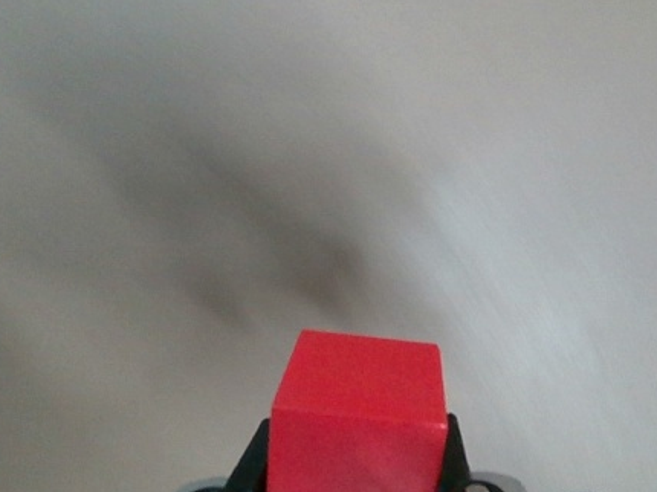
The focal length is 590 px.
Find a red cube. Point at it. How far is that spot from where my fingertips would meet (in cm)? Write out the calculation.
Where the fingertips would meet: pixel (357, 446), depth: about 16.4 cm
Red cube: pixel (359, 408), depth: about 12.1 cm
Ahead = object depth - fingertip depth = 12.1 - 16.4 = -4.3 cm
Right of the fingertips: about 0.3 cm
Down from the fingertips: about -2.3 cm
Distance = sqrt(ahead^2 + right^2 + down^2) = sqrt((-4.3)^2 + 0.3^2 + (-2.3)^2) = 4.9 cm
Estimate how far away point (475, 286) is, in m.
0.239
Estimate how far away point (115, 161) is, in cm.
23.4
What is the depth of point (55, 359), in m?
0.239
